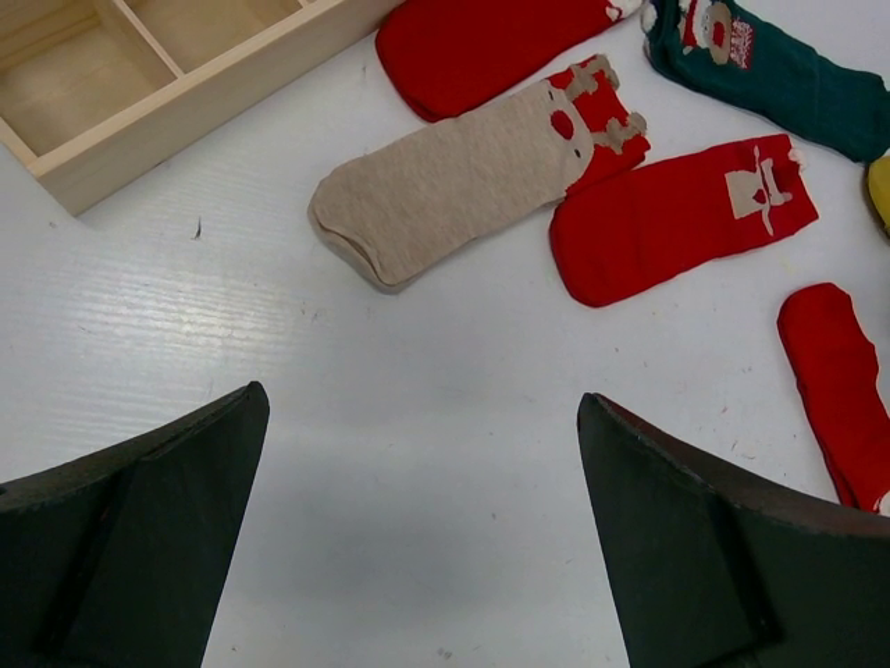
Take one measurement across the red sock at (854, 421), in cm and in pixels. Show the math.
True span ~ 17.7 cm
Endpoints: (809, 288), (881, 501)
Span in the image = sqrt((881 - 809)**2 + (501 - 288)**2) = 225 px
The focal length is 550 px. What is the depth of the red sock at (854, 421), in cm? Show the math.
Distance = focal length * true span / span in the image = 550 * 17.7 / 225 = 43.3 cm
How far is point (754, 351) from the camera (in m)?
0.42
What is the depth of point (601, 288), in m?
0.37
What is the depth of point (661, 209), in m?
0.39
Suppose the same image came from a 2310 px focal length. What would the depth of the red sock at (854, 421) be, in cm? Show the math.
Distance = focal length * true span / span in the image = 2310 * 17.7 / 225 = 181.7 cm
